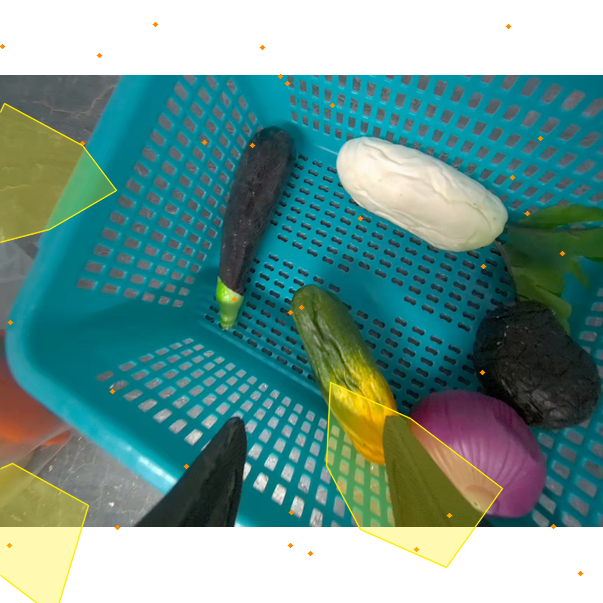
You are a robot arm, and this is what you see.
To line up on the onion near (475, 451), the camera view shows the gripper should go down.
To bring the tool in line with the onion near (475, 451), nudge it right.
